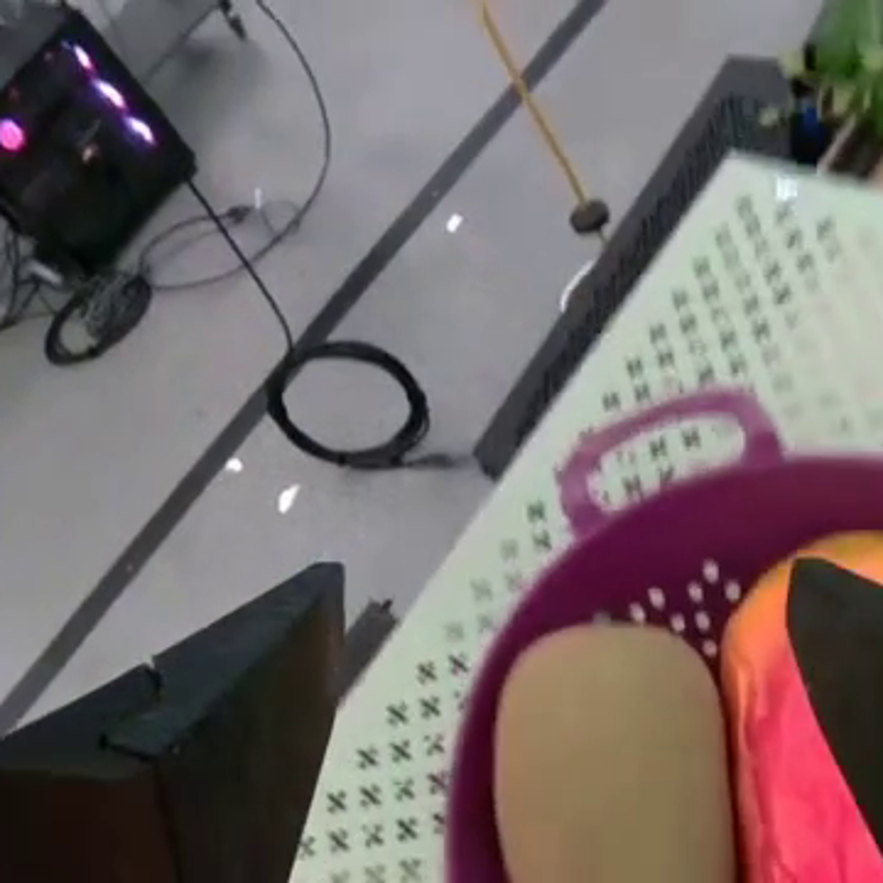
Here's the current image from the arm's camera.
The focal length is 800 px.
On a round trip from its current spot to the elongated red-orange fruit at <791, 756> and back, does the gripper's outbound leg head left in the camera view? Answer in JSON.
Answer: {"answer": "no"}
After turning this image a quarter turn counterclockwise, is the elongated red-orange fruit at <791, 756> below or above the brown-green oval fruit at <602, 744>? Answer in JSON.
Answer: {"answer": "above"}
